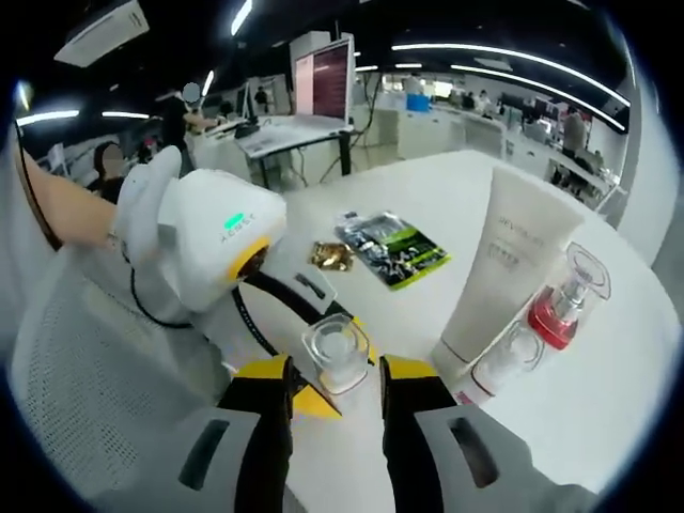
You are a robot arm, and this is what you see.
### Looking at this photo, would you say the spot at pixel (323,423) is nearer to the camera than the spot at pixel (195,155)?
yes

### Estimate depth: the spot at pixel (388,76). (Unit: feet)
about 12.3 ft

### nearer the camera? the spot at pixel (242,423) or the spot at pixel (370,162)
the spot at pixel (242,423)

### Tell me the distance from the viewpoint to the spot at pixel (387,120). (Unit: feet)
about 9.8 ft

